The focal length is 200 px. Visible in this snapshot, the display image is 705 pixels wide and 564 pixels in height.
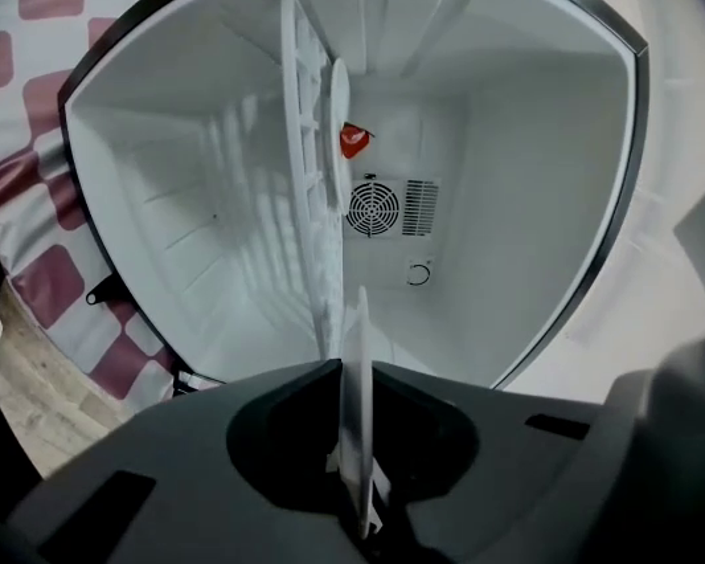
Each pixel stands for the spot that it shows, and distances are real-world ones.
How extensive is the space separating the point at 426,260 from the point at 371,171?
17.5cm

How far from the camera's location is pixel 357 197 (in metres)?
0.27

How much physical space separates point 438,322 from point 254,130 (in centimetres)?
41.8

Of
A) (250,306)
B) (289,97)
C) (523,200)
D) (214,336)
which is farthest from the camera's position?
(250,306)

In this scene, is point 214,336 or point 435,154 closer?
point 435,154

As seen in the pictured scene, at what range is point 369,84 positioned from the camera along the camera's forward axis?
0.587 ft

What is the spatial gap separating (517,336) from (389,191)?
0.23 meters

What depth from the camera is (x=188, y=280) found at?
23.1cm

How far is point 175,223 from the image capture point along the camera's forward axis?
0.642ft

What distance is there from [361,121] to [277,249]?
248 mm

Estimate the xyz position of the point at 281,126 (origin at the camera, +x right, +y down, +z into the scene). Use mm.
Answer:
(-98, -213, 218)

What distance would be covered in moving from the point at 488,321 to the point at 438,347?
0.344 feet

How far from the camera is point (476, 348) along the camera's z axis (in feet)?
0.74

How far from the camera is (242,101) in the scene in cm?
18.9

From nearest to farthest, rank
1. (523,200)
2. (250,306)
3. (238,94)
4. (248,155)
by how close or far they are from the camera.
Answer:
(523,200) → (238,94) → (248,155) → (250,306)

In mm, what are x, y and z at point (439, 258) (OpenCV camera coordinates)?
(152, -39, 330)

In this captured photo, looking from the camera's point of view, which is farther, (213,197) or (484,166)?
(213,197)

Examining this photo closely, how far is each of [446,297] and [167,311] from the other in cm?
41.4

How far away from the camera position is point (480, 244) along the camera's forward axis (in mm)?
223

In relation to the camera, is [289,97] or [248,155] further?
[248,155]

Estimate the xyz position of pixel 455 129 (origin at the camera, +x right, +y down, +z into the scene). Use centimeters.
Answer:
(14.0, -20.1, 20.6)

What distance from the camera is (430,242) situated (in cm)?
31.3

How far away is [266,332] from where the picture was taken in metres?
0.32
